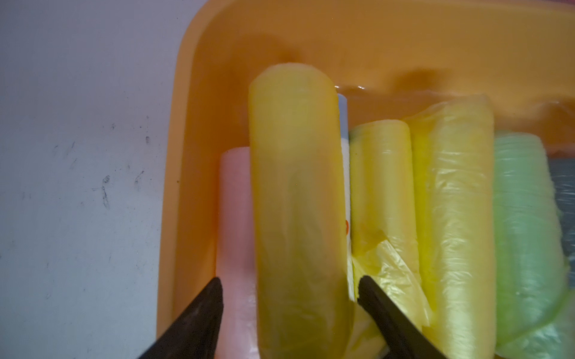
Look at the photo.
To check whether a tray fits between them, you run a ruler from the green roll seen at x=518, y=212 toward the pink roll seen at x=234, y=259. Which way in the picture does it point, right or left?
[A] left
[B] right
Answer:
[A] left
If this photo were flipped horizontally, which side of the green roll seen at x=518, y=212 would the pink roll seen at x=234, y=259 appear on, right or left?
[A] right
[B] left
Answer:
[A] right
